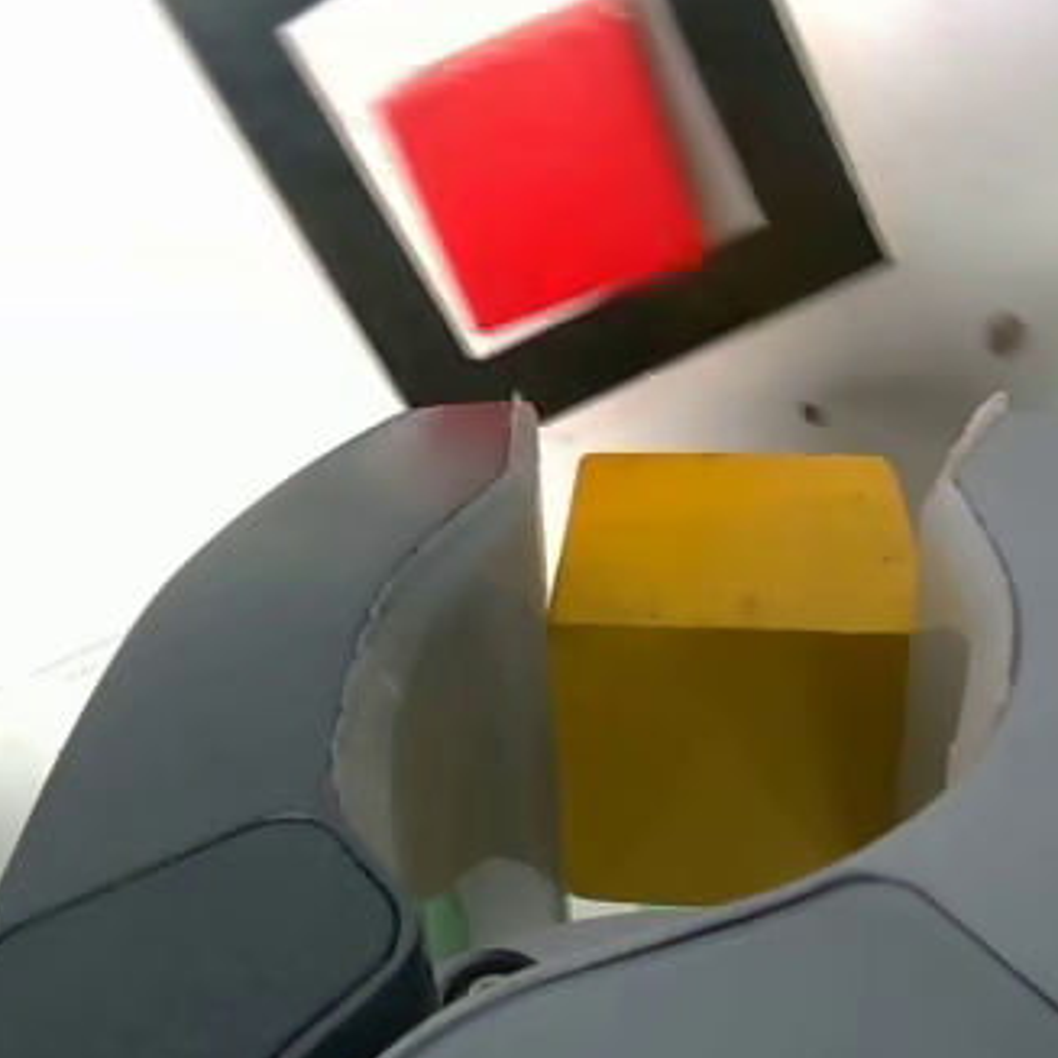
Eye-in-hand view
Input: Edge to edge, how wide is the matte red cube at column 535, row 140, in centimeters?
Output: My estimate is 3.9 centimeters.
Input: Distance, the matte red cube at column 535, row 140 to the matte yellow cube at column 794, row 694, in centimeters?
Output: That's roughly 10.4 centimeters.
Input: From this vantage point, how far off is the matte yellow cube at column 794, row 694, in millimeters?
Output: It's 123 millimeters away.
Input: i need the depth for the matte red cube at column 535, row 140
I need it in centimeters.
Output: I'd say 19.0 centimeters.
